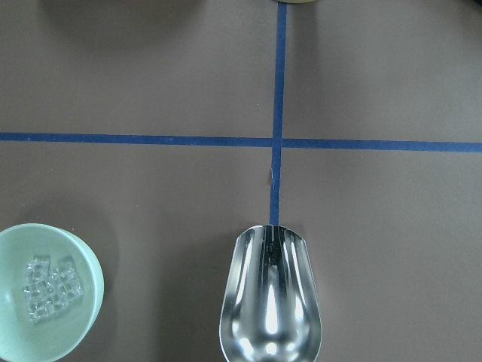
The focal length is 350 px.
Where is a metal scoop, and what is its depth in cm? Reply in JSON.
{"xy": [269, 323], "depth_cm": 34.3}
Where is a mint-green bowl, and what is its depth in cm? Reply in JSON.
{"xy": [46, 341], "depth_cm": 36.7}
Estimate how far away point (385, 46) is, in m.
0.379
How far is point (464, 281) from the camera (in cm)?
35.8
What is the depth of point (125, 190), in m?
0.393
